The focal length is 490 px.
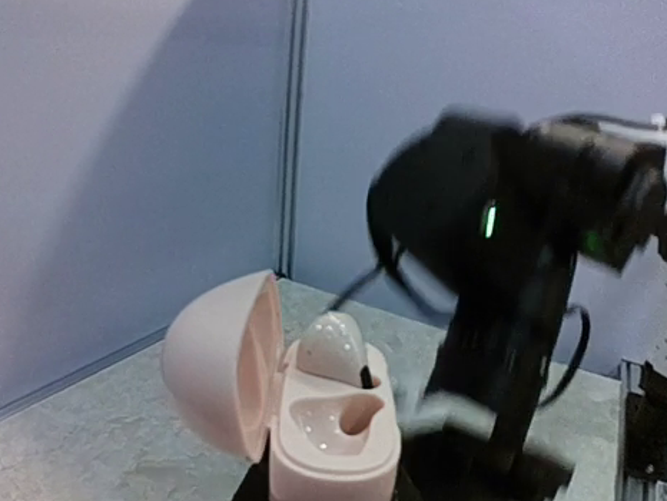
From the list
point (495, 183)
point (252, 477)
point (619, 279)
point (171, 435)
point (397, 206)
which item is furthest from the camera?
point (619, 279)

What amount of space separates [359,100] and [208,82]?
299 millimetres

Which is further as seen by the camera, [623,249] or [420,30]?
[420,30]

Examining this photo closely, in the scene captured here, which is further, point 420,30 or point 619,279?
point 420,30

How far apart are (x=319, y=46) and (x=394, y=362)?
24.49 inches

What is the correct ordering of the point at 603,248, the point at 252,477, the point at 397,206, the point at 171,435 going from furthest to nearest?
the point at 171,435 → the point at 603,248 → the point at 397,206 → the point at 252,477

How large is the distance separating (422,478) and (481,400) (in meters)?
0.04

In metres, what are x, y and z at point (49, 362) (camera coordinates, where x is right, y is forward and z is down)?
(-0.411, 0.614, 0.167)

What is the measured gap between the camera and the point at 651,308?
2.383 ft

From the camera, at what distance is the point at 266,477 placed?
85 millimetres

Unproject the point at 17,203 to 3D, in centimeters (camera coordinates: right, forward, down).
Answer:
(-39.8, 52.6, -5.6)

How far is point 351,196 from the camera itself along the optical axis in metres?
0.98

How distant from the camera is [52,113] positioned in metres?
0.54

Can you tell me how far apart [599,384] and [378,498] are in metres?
0.80

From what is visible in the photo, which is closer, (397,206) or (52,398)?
(397,206)

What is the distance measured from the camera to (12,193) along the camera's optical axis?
51.6 centimetres

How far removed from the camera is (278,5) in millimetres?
868

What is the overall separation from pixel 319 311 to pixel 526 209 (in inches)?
28.83

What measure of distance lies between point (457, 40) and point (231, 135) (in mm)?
440

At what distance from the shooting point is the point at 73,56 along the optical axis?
540 millimetres

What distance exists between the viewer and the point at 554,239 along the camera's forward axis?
0.710 feet

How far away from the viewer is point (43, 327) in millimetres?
597

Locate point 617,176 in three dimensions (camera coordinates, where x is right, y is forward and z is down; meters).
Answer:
(0.139, 0.209, -0.035)
